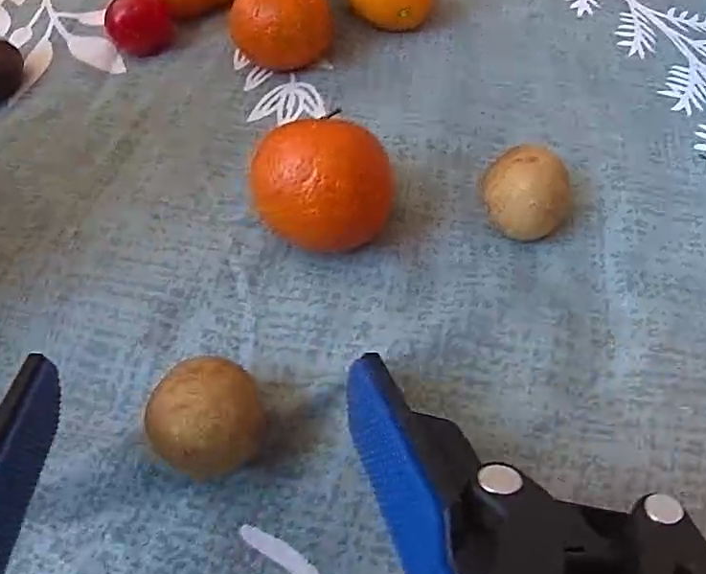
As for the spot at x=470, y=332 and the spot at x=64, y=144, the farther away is the spot at x=64, y=144.
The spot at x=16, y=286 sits 155 millimeters from the camera.
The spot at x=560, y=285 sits 158 millimeters from the camera.
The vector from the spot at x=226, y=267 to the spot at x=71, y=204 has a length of 61 millimeters.
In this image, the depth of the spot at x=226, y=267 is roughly 159 millimeters.
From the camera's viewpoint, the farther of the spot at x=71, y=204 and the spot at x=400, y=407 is the spot at x=71, y=204.
